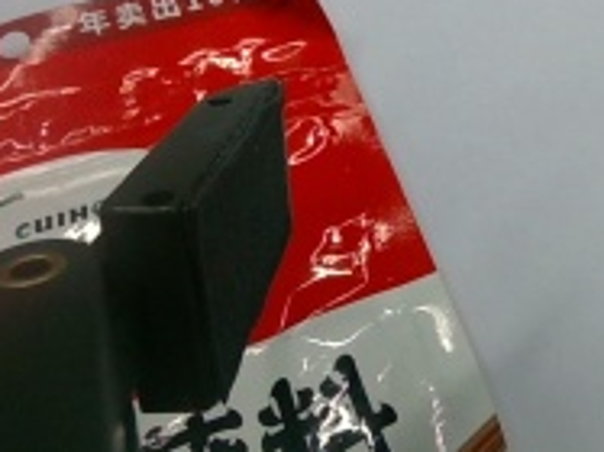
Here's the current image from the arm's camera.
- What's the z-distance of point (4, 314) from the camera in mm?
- ~75 mm
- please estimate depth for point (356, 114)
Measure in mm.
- ~184 mm
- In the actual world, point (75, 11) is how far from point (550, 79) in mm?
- ~129 mm
